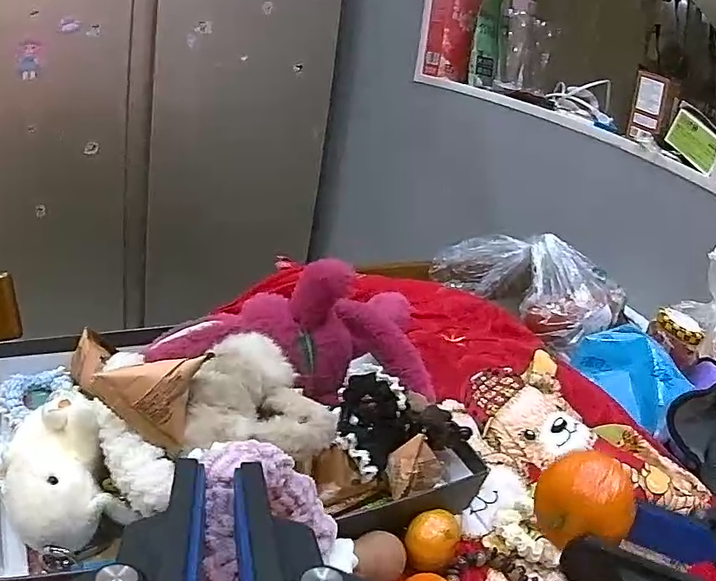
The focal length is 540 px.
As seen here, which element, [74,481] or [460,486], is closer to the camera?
[74,481]

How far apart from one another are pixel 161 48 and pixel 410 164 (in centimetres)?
60.3

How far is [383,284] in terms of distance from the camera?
2.018ft

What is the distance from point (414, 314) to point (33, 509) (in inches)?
17.47

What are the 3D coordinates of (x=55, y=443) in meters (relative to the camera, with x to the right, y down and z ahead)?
(-0.162, 0.084, 0.248)

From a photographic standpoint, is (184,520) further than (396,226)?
No

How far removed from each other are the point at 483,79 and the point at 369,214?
0.463 meters

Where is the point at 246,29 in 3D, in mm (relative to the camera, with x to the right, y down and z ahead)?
(-219, -595, 1086)

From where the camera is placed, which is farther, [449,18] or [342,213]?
[342,213]

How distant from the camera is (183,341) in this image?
0.344 meters

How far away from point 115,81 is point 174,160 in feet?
0.754

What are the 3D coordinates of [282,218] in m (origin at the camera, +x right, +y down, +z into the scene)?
(-0.192, -0.186, 1.366)

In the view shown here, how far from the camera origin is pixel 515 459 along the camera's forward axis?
1.364 ft

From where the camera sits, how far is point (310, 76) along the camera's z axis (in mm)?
1233

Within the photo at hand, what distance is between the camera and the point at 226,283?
1352 mm

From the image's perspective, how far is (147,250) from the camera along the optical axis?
1.186 m

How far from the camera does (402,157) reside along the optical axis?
1.217m

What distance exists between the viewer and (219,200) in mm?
1238

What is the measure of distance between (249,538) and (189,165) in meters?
1.176

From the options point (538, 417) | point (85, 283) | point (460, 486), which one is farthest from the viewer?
point (85, 283)

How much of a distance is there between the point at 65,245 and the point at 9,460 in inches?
37.66

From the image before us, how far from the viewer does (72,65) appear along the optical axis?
0.903 meters

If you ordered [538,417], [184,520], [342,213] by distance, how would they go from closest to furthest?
[184,520] < [538,417] < [342,213]
